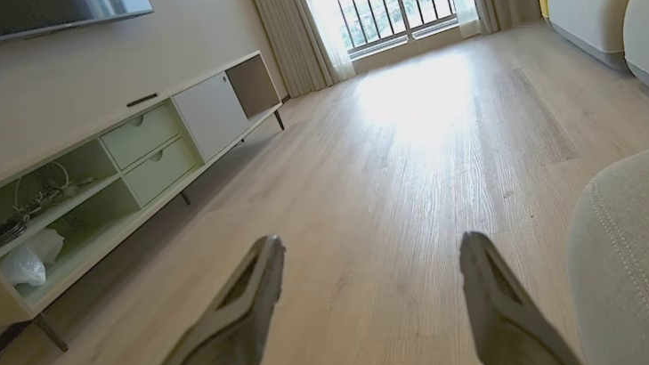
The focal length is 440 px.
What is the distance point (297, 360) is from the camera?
34.68 inches

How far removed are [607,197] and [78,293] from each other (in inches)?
68.10

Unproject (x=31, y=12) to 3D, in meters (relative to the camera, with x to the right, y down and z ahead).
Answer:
(-1.097, -0.642, 1.727)

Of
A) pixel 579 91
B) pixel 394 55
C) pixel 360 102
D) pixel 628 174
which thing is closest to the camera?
pixel 628 174

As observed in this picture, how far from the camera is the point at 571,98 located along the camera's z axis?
1500 millimetres

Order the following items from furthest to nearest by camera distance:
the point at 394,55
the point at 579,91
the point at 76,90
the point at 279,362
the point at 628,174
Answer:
the point at 394,55
the point at 76,90
the point at 579,91
the point at 279,362
the point at 628,174

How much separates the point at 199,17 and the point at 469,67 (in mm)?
1708

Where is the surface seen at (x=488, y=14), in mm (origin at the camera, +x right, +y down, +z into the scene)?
(1254, -1285, 3244)

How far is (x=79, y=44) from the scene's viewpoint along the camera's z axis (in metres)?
1.982

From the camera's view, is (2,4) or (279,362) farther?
(2,4)

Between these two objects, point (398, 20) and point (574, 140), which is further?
point (398, 20)

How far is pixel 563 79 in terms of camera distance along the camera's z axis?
1699 millimetres

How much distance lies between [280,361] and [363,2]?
10.756 ft

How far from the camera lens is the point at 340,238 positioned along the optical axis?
1250 mm

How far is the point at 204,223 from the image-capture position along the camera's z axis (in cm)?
179.6

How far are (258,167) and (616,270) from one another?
1965mm

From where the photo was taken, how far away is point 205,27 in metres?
2.878

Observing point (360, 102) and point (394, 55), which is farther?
point (394, 55)

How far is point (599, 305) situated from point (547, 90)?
1.523 metres

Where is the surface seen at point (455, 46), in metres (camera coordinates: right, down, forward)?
(0.976, -1.011, 3.191)

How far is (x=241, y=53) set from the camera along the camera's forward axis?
3.214 meters

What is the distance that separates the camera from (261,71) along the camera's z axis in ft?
8.618

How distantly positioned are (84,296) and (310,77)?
2507 millimetres
